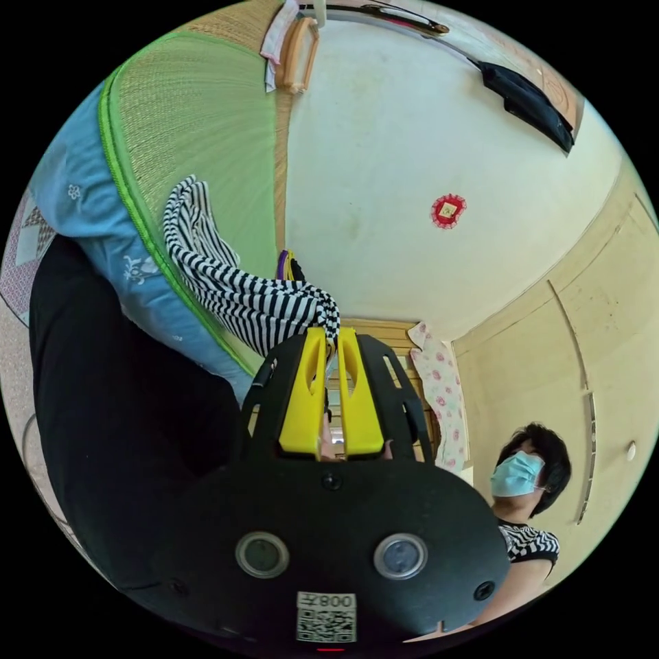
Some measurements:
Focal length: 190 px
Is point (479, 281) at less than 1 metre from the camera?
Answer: no
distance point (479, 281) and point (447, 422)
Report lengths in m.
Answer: about 1.97 metres
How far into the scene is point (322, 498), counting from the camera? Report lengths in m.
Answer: about 0.04 metres
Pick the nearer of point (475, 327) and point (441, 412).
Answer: point (441, 412)
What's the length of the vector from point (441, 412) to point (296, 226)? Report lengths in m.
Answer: about 2.80 metres
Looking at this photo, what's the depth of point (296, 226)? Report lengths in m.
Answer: about 1.66 metres
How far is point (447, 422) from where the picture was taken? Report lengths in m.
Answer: about 2.15 metres
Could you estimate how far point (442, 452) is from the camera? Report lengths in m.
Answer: about 1.92 metres
